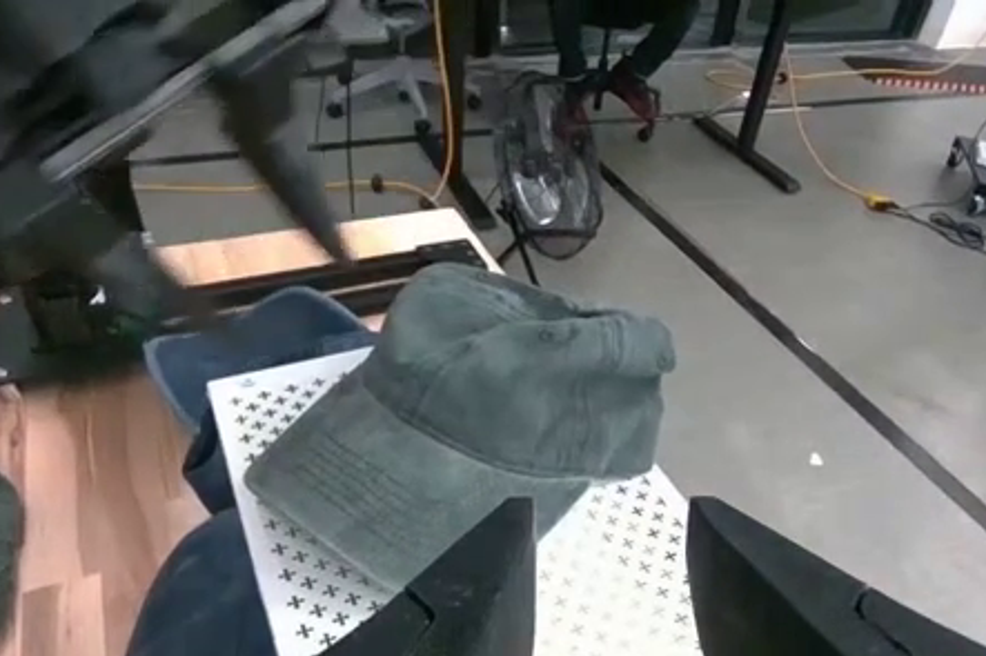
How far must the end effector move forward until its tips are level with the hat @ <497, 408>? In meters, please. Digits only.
0.242
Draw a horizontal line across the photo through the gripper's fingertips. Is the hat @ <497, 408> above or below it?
above
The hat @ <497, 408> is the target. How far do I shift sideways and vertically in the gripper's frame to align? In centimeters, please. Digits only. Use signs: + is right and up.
-3.8, -7.5
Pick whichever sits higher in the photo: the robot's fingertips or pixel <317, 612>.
the robot's fingertips
